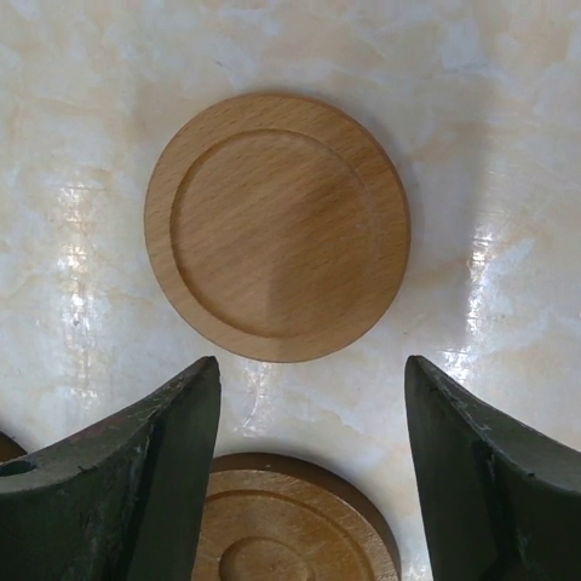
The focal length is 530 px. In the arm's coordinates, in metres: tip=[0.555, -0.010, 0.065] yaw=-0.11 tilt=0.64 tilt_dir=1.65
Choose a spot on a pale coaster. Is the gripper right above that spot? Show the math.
Pale coaster: at (279, 226)
Where the gripper would land: (326, 330)
Gap right in the image ≈ -0.016 m
Gap up in the image ≈ 0.035 m
Image right, in the arm's axes = (cos(yaw), sin(yaw)) = (cos(-0.11), sin(-0.11)) = (0.994, -0.110)
Image up, in the arm's axes = (-sin(yaw), cos(yaw)) = (0.110, 0.994)
Move = gap right × image right + gap up × image up = -0.016 × (0.994, -0.110) + 0.035 × (0.110, 0.994) = (-0.012, 0.037) m
Goal = tip + move = (0.555, -0.010) + (-0.012, 0.037) = (0.543, 0.027) m
Length of the move = √((-0.012)² + 0.037²) = 0.039 m
Lined up (within 0.02 m)? 0.039 ≥ 0.02, so no
